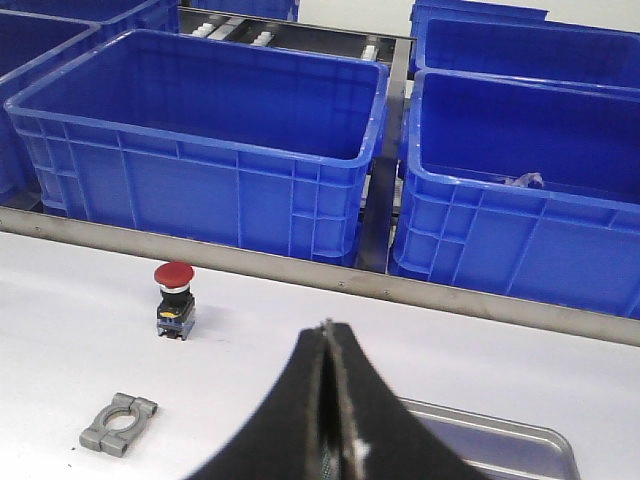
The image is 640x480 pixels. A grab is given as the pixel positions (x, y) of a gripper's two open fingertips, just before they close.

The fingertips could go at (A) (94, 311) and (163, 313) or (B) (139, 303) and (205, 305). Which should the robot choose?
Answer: B

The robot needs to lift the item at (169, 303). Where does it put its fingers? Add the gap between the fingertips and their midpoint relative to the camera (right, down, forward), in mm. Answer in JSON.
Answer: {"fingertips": [[145, 300], [205, 294]], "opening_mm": 59, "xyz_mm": [-145, 70, 507]}

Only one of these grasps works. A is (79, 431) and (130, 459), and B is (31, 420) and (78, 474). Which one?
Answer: A

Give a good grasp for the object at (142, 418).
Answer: [[87, 416], [153, 437]]

